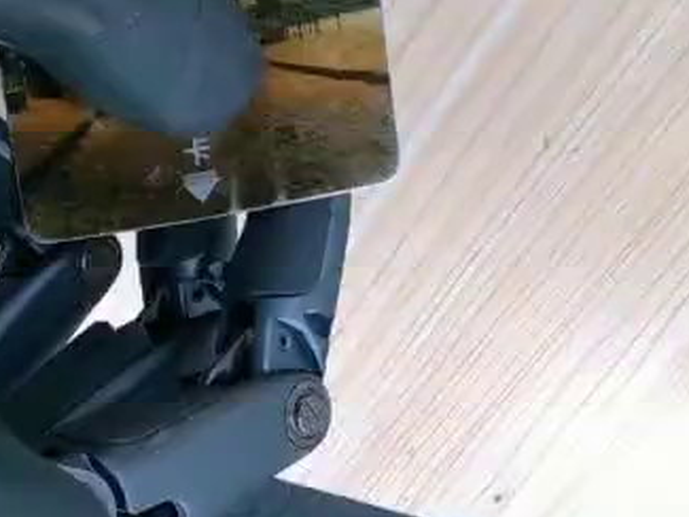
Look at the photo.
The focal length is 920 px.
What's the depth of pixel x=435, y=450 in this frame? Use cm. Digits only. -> 27.9
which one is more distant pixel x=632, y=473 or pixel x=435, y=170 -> pixel x=632, y=473
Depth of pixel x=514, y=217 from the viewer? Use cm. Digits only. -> 23.6
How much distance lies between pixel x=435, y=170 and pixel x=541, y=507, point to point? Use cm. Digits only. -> 14.9
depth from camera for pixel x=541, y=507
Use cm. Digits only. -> 31.7
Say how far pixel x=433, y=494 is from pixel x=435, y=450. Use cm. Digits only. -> 2.0
